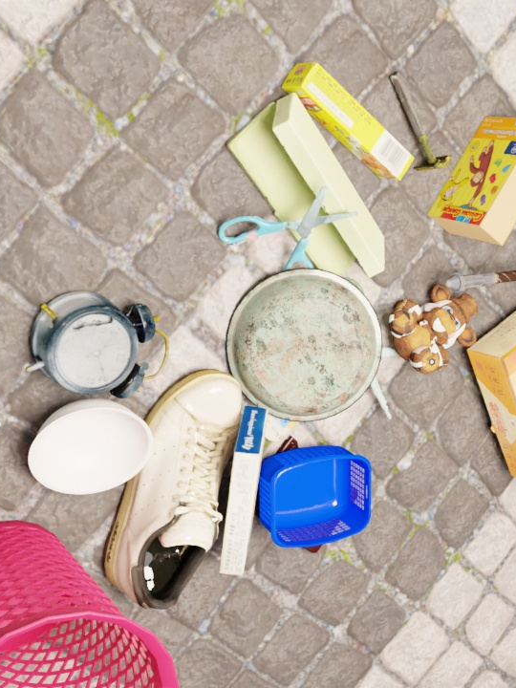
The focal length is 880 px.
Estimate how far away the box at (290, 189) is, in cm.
85.5
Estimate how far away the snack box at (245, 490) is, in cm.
86.2
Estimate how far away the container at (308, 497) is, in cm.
92.1
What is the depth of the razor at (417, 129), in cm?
90.1
